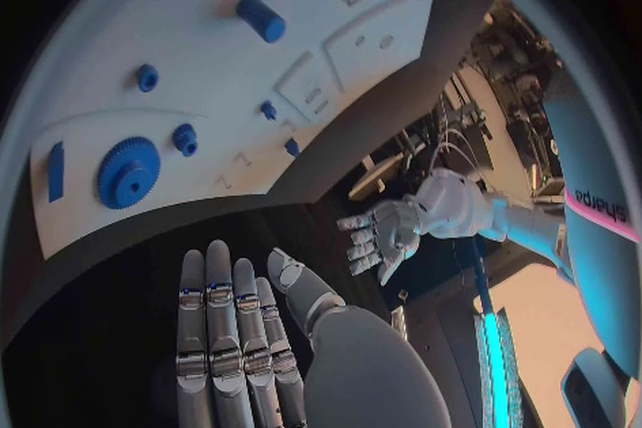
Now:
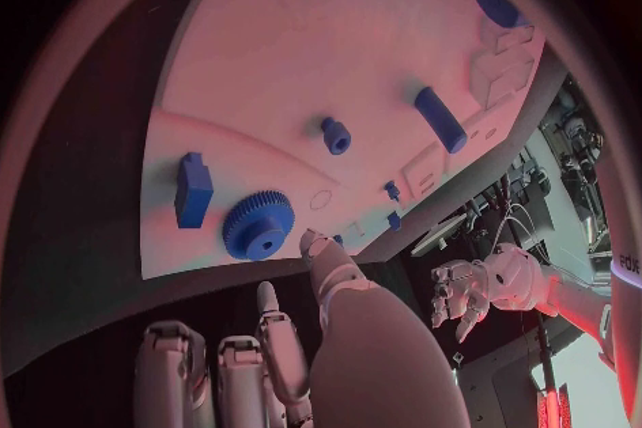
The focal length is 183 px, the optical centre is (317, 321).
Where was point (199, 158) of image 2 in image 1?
moved
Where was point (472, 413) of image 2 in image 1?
[420, 344]
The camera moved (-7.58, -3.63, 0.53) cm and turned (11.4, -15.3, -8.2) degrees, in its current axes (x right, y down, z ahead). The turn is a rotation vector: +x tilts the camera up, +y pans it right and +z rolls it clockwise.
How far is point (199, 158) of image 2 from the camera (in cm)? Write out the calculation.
In image 1: it moved, so can't triangulate
Depth ~ 6.8 cm
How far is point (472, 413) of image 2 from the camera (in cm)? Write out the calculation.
In image 1: (420, 344)
Lens distortion: too large to triangulate
Depth ~ 143.9 cm
